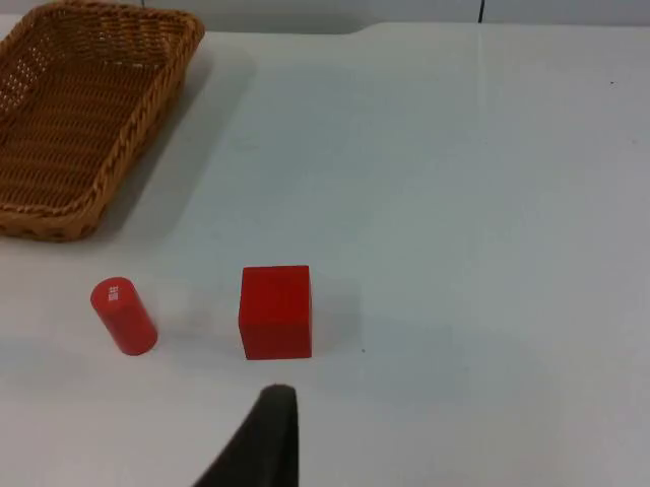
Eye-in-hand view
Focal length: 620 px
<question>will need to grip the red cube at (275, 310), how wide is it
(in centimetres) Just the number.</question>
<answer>4.8</answer>
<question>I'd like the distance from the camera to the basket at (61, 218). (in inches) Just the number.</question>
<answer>19.0</answer>
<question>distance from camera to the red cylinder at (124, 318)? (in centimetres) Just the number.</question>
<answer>41.2</answer>
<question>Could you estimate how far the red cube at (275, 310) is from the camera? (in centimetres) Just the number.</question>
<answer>40.6</answer>
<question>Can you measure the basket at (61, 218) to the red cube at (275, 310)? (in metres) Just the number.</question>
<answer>0.198</answer>
